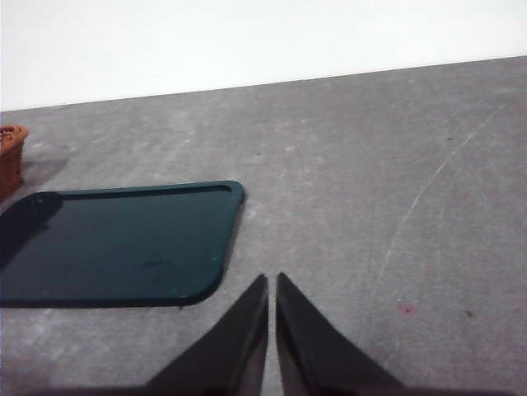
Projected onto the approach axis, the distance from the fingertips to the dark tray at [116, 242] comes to 8.0 in.
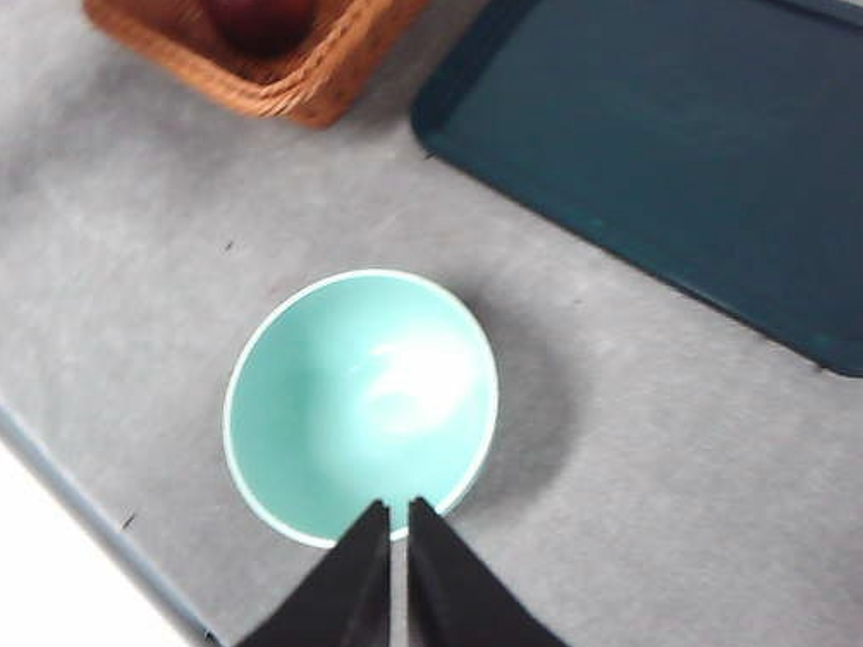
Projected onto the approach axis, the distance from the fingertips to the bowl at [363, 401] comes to 9.3 in.
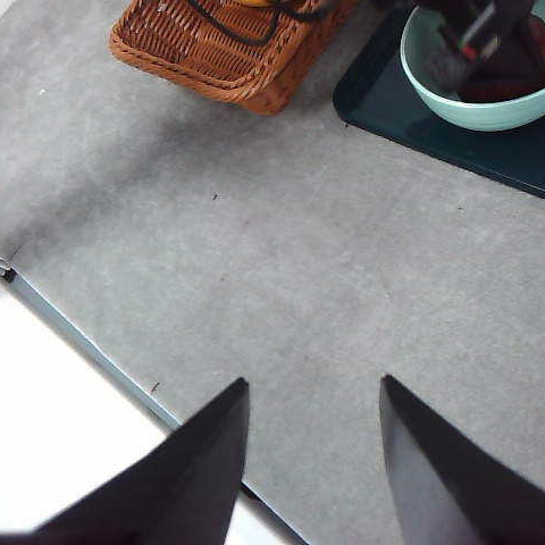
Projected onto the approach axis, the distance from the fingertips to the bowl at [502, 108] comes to 8.1 in.
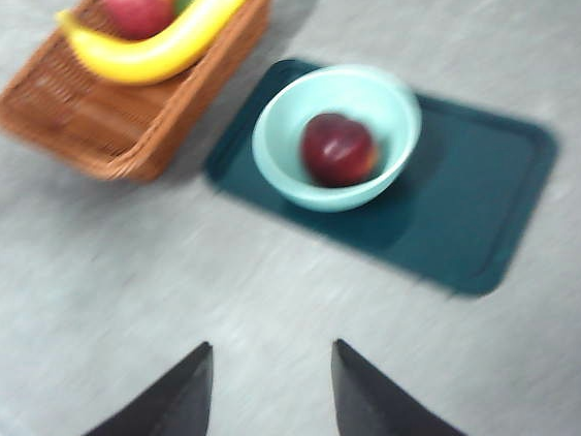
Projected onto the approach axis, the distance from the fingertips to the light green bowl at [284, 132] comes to 11.6 in.
